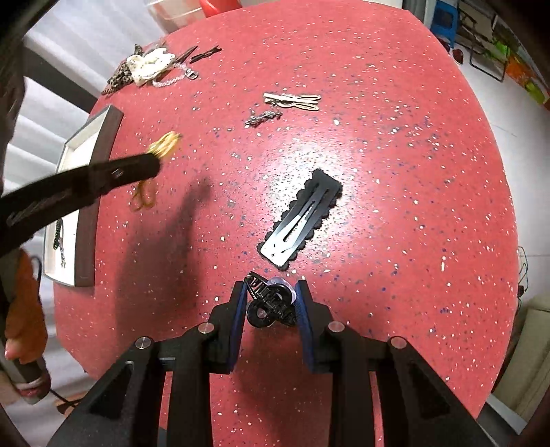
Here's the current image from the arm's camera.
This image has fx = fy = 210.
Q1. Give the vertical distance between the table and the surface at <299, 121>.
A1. ~0 millimeters

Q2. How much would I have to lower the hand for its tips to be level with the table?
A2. ~31 millimeters

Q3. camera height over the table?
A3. ~160 millimeters

